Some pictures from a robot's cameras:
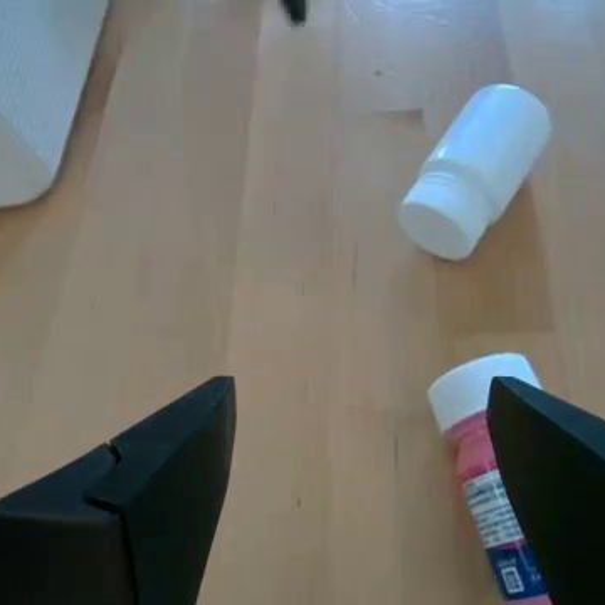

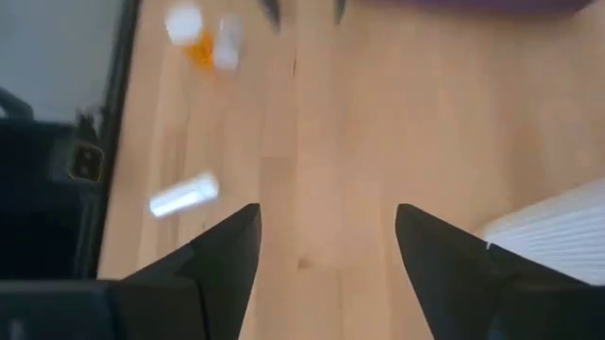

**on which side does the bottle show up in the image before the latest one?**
right

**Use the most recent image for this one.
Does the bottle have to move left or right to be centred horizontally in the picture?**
right

